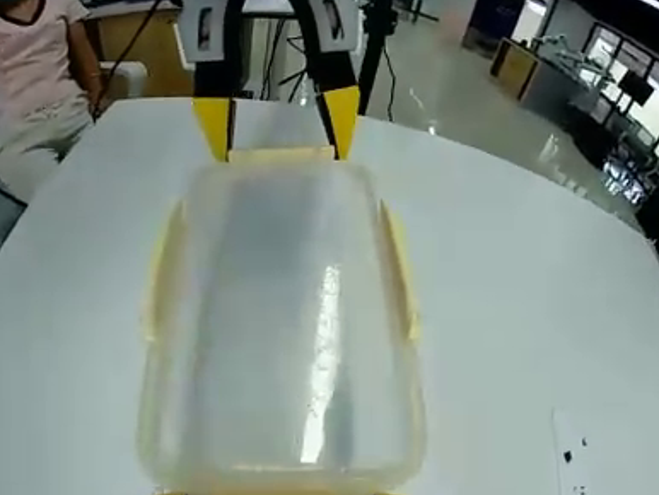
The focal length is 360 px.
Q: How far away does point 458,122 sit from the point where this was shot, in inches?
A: 110.5 inches
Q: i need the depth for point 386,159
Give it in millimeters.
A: 482 millimeters
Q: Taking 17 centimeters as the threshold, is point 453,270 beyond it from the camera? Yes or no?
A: Yes
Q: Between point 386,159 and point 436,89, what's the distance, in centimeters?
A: 331.9 centimeters
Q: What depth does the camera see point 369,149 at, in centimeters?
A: 49.0 centimeters
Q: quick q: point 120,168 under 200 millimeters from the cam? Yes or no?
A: No
